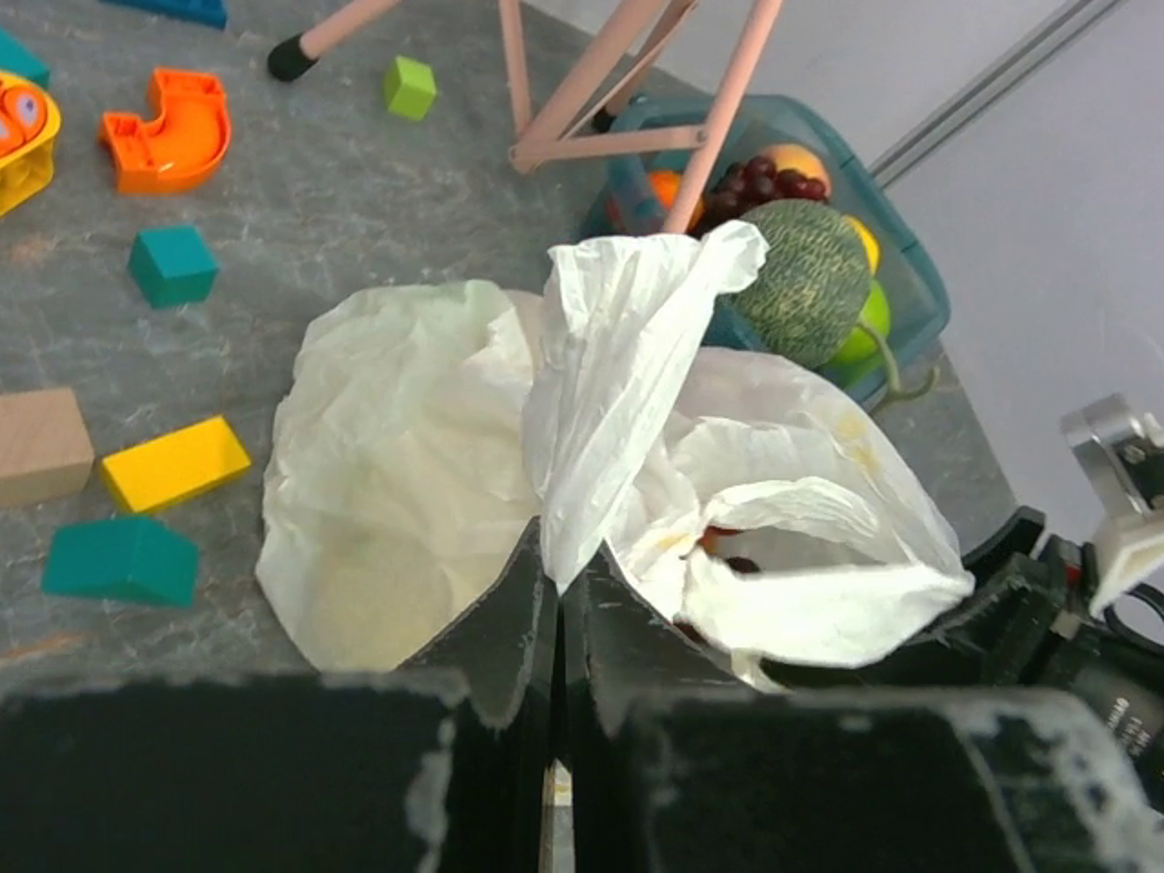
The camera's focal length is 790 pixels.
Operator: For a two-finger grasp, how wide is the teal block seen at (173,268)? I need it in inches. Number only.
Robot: 1.4
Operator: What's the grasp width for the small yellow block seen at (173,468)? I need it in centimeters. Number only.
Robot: 2.6
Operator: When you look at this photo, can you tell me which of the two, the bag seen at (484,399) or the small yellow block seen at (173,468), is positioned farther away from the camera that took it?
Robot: small yellow block
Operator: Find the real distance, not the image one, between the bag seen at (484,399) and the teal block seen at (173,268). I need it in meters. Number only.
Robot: 0.168
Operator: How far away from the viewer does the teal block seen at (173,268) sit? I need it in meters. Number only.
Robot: 0.336
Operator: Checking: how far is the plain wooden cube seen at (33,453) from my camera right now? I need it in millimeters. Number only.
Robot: 267
